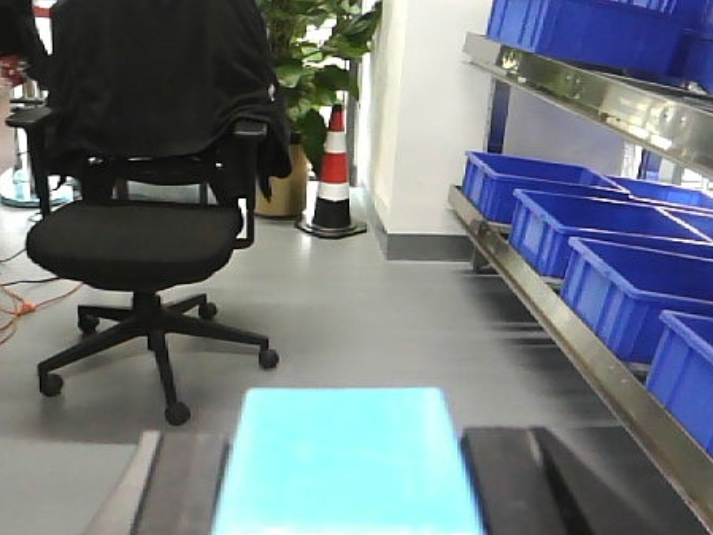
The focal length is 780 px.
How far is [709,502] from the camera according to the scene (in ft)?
4.250

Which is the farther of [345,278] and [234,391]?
[345,278]

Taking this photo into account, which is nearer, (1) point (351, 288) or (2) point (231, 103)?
(2) point (231, 103)

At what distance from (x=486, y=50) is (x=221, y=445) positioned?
2.425 metres

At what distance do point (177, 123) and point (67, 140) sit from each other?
28.3 centimetres

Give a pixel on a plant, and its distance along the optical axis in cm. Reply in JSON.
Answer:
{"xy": [302, 15], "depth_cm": 299.6}

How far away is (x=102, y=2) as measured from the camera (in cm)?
201.4

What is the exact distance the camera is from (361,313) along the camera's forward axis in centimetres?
253.1

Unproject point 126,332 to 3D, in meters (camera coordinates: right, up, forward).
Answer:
(-0.602, -0.171, 2.052)

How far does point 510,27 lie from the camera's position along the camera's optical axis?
84.87 inches

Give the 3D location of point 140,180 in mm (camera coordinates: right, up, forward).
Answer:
(-585, 237, 2127)

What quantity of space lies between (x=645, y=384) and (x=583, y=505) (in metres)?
1.537

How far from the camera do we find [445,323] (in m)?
2.500

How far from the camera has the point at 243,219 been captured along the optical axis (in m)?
2.144

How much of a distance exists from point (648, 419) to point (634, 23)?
109.3cm

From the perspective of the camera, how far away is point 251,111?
2042 millimetres

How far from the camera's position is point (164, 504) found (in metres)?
0.090

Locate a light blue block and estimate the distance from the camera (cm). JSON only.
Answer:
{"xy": [350, 515], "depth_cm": 8.4}
